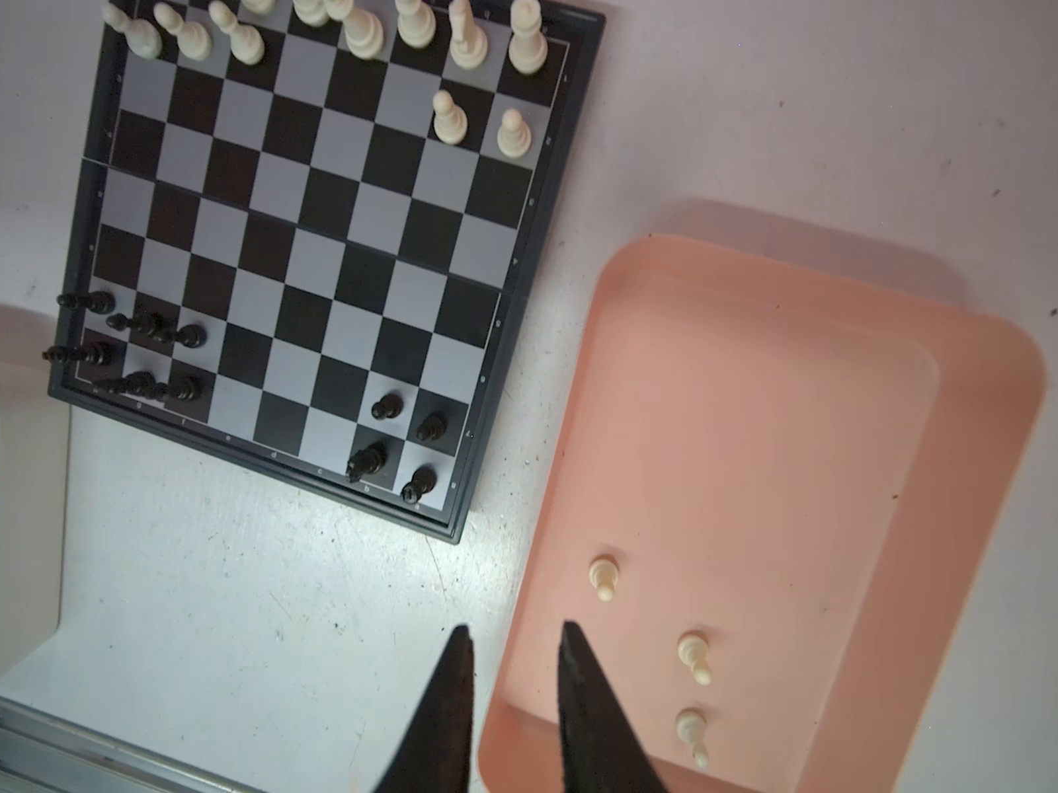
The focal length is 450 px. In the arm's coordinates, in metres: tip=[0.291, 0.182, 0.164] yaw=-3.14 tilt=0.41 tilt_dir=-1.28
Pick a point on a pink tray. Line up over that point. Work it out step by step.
Pink tray: pixel (800, 417)
Going straight down, the gripper lands at: (541, 471)
Gap right in the image ~ 0.133 m
Gap up in the image ~ 0.030 m
Image right, in the arm's axes = (cos(yaw), sin(yaw)) = (cos(-3.14), sin(-3.14)) = (-1.000, -0.002)
Image up, in the arm's axes = (-sin(yaw), cos(yaw)) = (0.002, -1.000)
Move = gap right * image right + gap up * image up = 0.133 * (-1.000, -0.002) + 0.030 * (0.002, -1.000) = (-0.133, -0.030) m
Goal = tip + move = (0.291, 0.182) + (-0.133, -0.030) = (0.158, 0.152) m
Distance to move = sqrt((-0.133)**2 + (-0.030)**2) = 0.136 m
Lined up already (within 0.02 m)? 0.136 >= 0.02, so no
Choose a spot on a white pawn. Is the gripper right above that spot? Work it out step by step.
White pawn: pixel (139, 31)
Going straight down, the gripper lands at: (541, 471)
Gap right in the image ~ -0.198 m
Gap up in the image ~ 0.210 m
Image right, in the arm's axes = (cos(yaw), sin(yaw)) = (cos(-3.14), sin(-3.14)) = (-1.000, -0.002)
Image up, in the arm's axes = (-sin(yaw), cos(yaw)) = (0.002, -1.000)
Move = gap right * image right + gap up * image up = -0.198 * (-1.000, -0.002) + 0.210 * (0.002, -1.000) = (0.198, -0.210) m
Goal = tip + move = (0.291, 0.182) + (0.198, -0.210) = (0.489, -0.028) m
Distance to move = sqrt(0.198**2 + (-0.210)**2) = 0.289 m
Lined up (within 0.02 m)? 0.289 >= 0.02, so no
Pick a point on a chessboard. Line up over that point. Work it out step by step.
Chessboard: pixel (284, 219)
Going straight down, the gripper lands at: (541, 471)
Gap right in the image ~ -0.131 m
Gap up in the image ~ 0.125 m
Image right, in the arm's axes = (cos(yaw), sin(yaw)) = (cos(-3.14), sin(-3.14)) = (-1.000, -0.002)
Image up, in the arm's axes = (-sin(yaw), cos(yaw)) = (0.002, -1.000)
Move = gap right * image right + gap up * image up = -0.131 * (-1.000, -0.002) + 0.125 * (0.002, -1.000) = (0.131, -0.125) m
Goal = tip + move = (0.291, 0.182) + (0.131, -0.125) = (0.422, 0.057) m
Distance to move = sqrt(0.131**2 + (-0.125)**2) = 0.181 m
Lined up already (within 0.02 m)? 0.181 >= 0.02, so no
